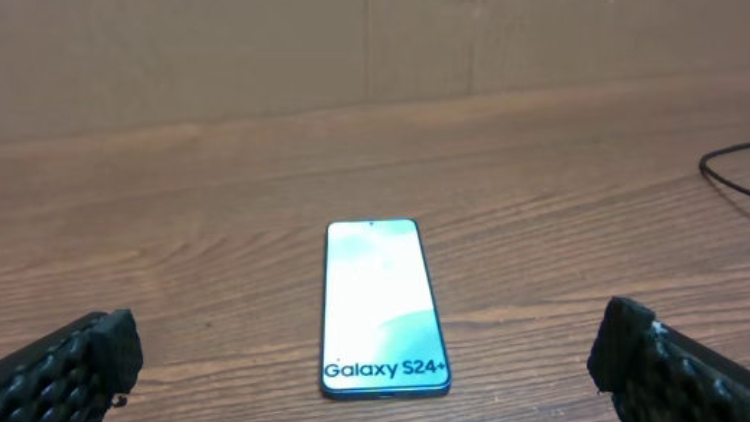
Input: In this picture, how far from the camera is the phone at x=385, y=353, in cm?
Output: ~28 cm
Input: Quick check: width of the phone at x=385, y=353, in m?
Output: ~0.07 m
